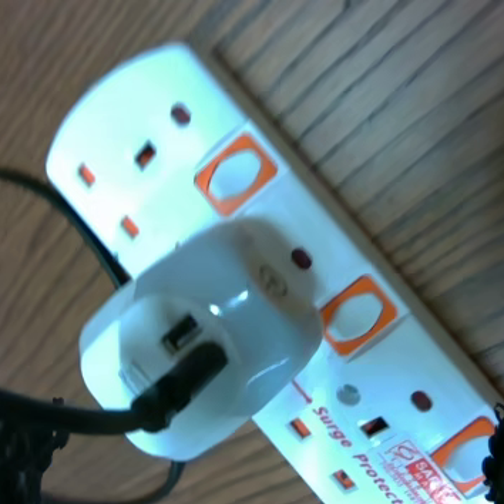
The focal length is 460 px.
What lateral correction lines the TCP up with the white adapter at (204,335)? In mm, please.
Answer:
left by 17 millimeters
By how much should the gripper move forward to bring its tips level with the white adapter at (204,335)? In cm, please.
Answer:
2.1 centimeters
